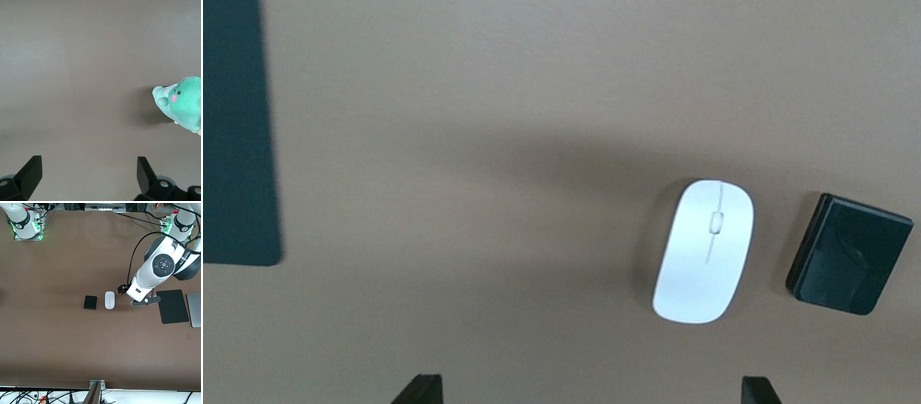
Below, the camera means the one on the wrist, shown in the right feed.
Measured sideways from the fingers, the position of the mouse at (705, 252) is 6.8 centimetres right.
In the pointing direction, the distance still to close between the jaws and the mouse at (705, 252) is 20.3 centimetres.
